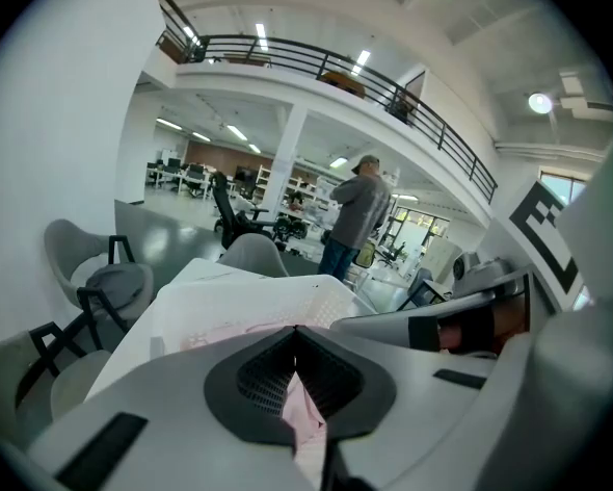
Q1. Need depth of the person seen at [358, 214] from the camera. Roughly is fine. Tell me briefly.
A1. Looks like 130 cm.

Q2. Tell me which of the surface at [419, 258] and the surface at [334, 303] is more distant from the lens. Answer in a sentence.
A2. The surface at [419, 258] sits farther back.

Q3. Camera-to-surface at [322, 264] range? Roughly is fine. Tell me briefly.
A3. 161 cm.

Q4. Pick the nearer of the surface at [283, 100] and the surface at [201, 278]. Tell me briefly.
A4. Closer: the surface at [201, 278]

